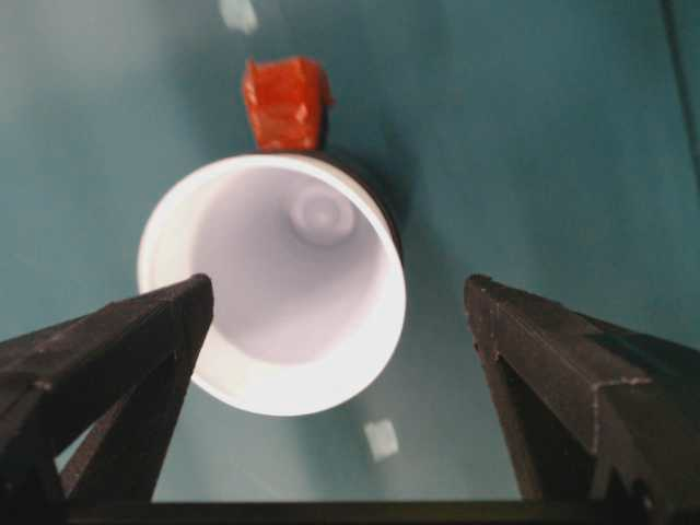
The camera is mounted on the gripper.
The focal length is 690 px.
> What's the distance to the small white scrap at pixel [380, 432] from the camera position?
About 12.1 inches
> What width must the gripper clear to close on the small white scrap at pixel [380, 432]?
About 0.5 inches
